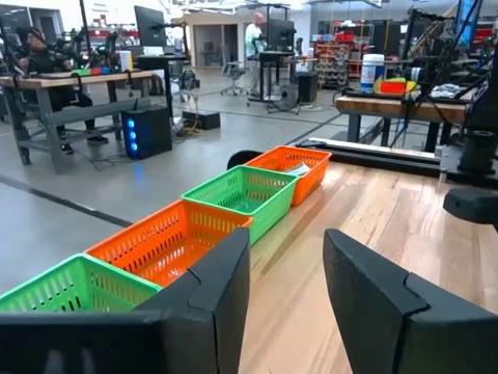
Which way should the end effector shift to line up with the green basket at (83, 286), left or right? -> left
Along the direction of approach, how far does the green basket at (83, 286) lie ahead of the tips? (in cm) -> 17 centimetres
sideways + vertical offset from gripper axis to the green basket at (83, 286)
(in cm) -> left by 18 centimetres / down by 14 centimetres
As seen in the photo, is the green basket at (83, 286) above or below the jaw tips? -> below
